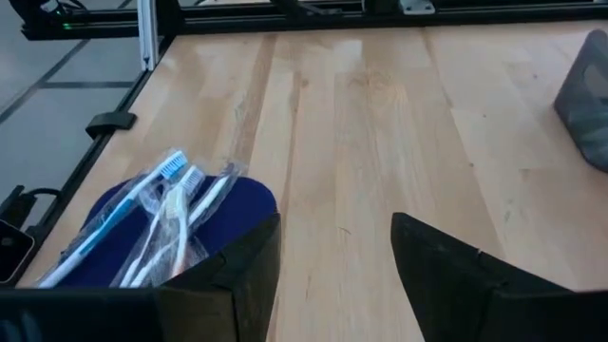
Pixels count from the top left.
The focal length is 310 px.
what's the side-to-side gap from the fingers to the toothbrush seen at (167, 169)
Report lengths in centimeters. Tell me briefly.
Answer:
Taken left-right from the claw, the toothbrush seen at (167, 169) is located 15 centimetres left.
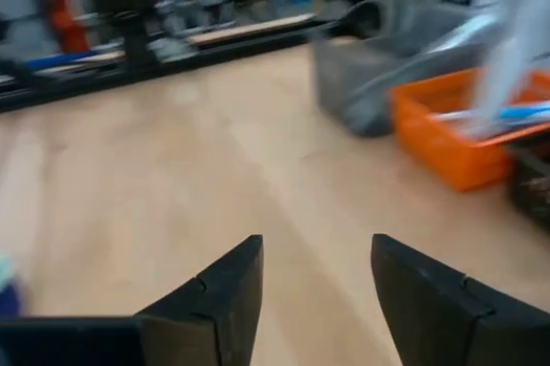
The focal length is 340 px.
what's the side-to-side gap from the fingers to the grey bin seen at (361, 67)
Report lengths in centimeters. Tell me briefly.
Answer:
Taken left-right from the claw, the grey bin seen at (361, 67) is located 6 centimetres right.
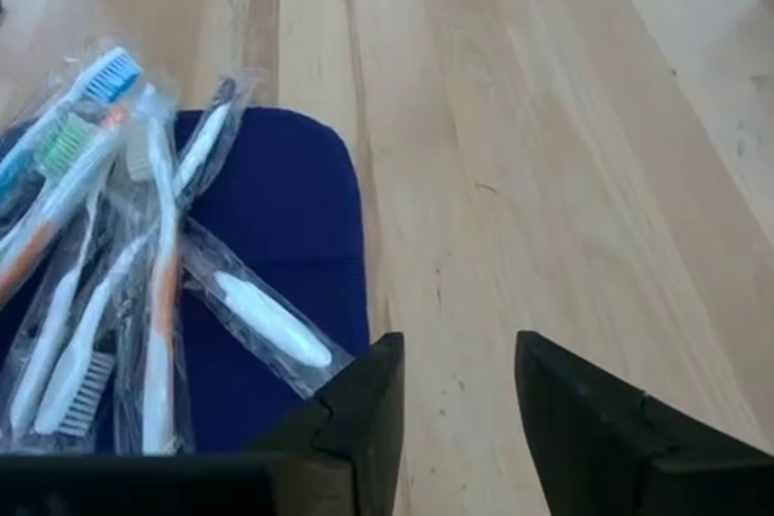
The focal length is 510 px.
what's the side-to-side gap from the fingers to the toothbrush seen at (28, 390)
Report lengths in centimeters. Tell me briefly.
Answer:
Taken left-right from the claw, the toothbrush seen at (28, 390) is located 14 centimetres left.
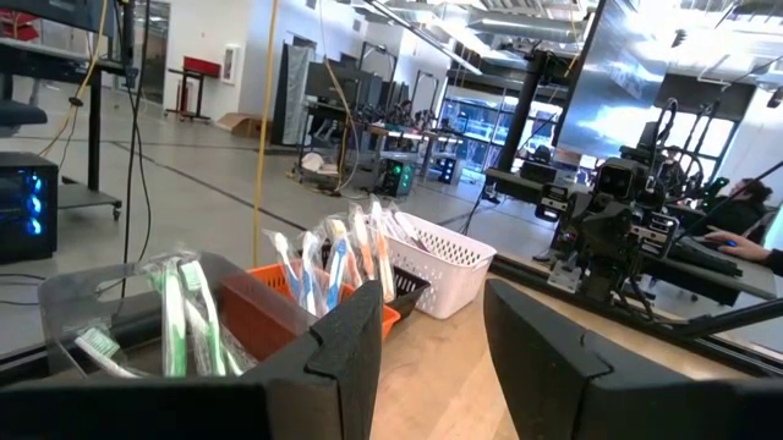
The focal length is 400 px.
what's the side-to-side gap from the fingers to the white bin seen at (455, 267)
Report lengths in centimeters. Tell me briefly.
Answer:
Taken left-right from the claw, the white bin seen at (455, 267) is located 7 centimetres right.
